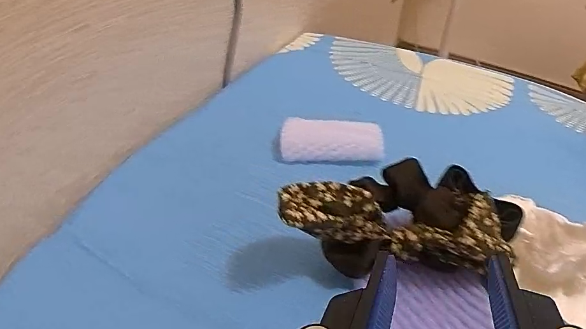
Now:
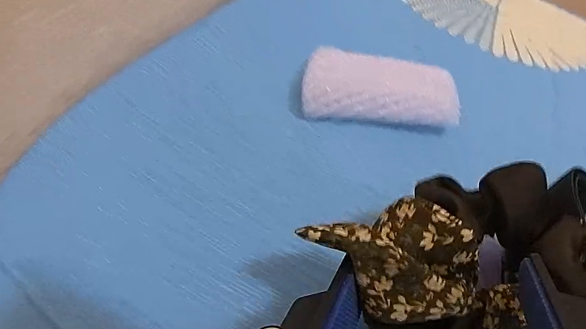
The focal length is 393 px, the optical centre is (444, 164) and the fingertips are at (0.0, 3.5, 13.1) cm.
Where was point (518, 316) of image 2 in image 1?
[416, 254]
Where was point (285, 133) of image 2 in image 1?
[271, 171]
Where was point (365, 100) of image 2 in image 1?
[321, 147]
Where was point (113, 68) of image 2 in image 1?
[146, 137]
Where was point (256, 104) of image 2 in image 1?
[250, 155]
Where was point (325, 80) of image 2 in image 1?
[294, 137]
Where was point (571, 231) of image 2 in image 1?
[441, 194]
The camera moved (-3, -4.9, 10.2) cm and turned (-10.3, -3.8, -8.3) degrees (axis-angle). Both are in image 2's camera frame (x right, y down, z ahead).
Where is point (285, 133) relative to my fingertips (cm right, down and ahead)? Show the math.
Match in image 1: (271, 171)
Lens distortion: significant, but it mostly cancels in the depth
Without the rotation = (271, 171) rotated by (10.3, 3.8, 8.3) degrees = (304, 78)
Shift in y = 78 - 133 = -55 px
Pixels from centre = 78 - 164 = -86 px
Depth = (focal length * move down - pixels from centre * move ahead) / shift = (393 * (-4.9) - (-86) * 10.2) / (-55) = (-1925.7 - (-877.2)) / (-55) = -1048.5 / (-55) = 19.1 cm
Right of the camera ~ -8.2 cm
Down from the camera ~ -1.6 cm
From the fingertips = (right, down, depth) - fingertips = (-8.2, -1.6, 19.1) - (0.0, 3.5, 13.1) = (-8.2, -5.1, 6.0) cm
Between the fingers? no
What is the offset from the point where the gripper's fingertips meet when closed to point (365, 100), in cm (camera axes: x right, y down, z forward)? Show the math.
Match in image 1: (321, 147)
Lens distortion: small
Without the rotation = (321, 147) rotated by (10.3, 3.8, 8.3) degrees = (355, 60)
Shift in y = 60 - 100 = -40 px
Pixels from centre = 60 - 164 = -104 px
Depth = (focal length * move down - pixels from centre * move ahead) / shift = (393 * (-4.9) - (-104) * 10.2) / (-40) = (-1925.7 - (-1060.8)) / (-40) = -864.9 / (-40) = 21.6 cm
Right of the camera ~ -4.5 cm
Down from the camera ~ -3.7 cm
From the fingertips = (right, down, depth) - fingertips = (-4.5, -3.7, 21.6) - (0.0, 3.5, 13.1) = (-4.5, -7.2, 8.5) cm
Between the fingers? no
